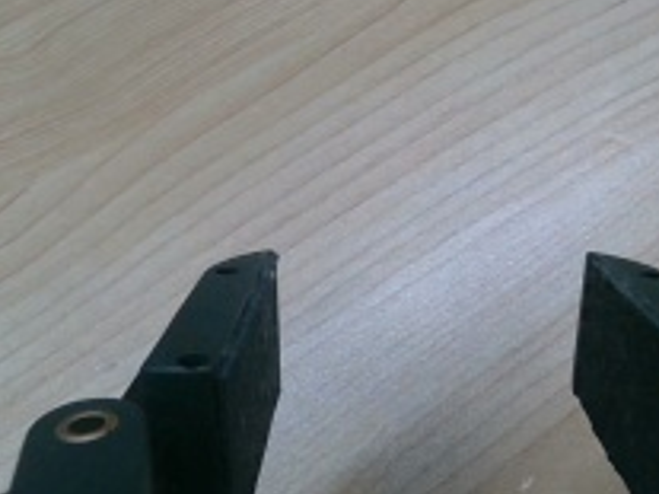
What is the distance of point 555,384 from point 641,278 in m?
0.049

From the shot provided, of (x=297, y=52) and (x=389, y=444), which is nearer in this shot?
(x=389, y=444)

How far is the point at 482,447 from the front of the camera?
0.128m

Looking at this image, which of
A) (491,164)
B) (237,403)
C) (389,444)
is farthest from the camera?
(491,164)

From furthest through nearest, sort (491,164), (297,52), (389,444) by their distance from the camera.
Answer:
(297,52)
(491,164)
(389,444)

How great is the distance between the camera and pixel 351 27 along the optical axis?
7.57 inches

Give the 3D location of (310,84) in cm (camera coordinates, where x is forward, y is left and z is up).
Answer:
(18.2, 0.5, 4.2)

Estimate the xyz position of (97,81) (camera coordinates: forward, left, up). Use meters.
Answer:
(0.192, 0.063, 0.045)

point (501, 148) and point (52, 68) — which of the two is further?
point (52, 68)

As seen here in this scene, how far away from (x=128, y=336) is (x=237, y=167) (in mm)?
48

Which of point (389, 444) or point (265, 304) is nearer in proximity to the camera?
point (265, 304)

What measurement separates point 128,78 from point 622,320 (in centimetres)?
15.0

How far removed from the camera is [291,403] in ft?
0.448

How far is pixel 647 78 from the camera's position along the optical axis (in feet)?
0.560

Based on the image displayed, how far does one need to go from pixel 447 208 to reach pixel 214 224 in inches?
2.11

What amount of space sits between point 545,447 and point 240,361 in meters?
0.073

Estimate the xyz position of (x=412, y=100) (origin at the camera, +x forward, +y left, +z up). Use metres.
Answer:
(0.176, -0.021, 0.037)

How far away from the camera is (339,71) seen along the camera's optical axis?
184mm

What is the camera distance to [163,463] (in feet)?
0.244

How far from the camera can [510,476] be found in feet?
0.407

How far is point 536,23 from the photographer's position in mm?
185

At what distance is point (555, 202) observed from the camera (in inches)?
6.08
